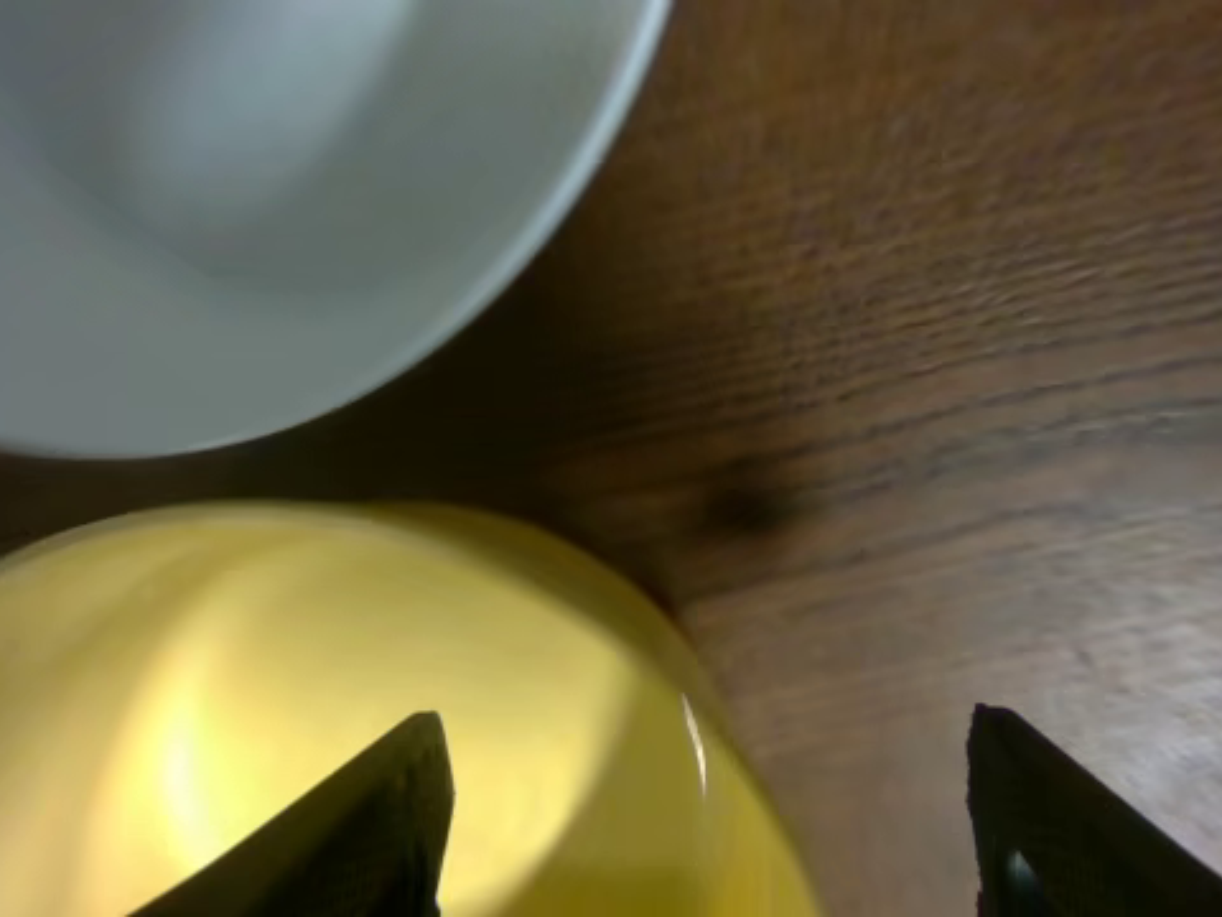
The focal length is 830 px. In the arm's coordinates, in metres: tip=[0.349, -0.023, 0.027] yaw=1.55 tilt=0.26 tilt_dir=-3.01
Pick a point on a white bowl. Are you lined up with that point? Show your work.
White bowl: pixel (225, 192)
Going straight down, the gripper lands at: (700, 635)
Error right in the image ≈ -0.070 m
Error up in the image ≈ 0.068 m
Image right, in the arm's axes = (cos(yaw), sin(yaw)) = (cos(1.55), sin(1.55)) = (0.021, 1.000)
Image up, in the arm's axes = (-sin(yaw), cos(yaw)) = (-1.000, 0.021)
Move = error right * image right + error up * image up = -0.070 * (0.021, 1.000) + 0.068 * (-1.000, 0.021) = (-0.069, -0.069) m
Goal = tip + move = (0.349, -0.023) + (-0.069, -0.069) = (0.280, -0.092) m
Distance to move = sqrt((-0.069)^2 + (-0.069)^2) = 0.098 m
Lined up (within 0.02 m)? 0.098 >= 0.02, so no
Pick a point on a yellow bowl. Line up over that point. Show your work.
Yellow bowl: pixel (146, 678)
Going straight down, the gripper lands at: (700, 635)
Error right in the image ≈ -0.087 m
Error up in the image ≈ -0.007 m
Image right, in the arm's axes = (cos(yaw), sin(yaw)) = (cos(1.55), sin(1.55)) = (0.021, 1.000)
Image up, in the arm's axes = (-sin(yaw), cos(yaw)) = (-1.000, 0.021)
Move = error right * image right + error up * image up = -0.087 * (0.021, 1.000) + (-0.007) * (-1.000, 0.021) = (0.005, -0.087) m
Goal = tip + move = (0.349, -0.023) + (0.005, -0.087) = (0.354, -0.110) m
Distance to move = sqrt(0.005^2 + (-0.087)^2) = 0.087 m
Already lined up (within 0.02 m)? 0.087 >= 0.02, so no
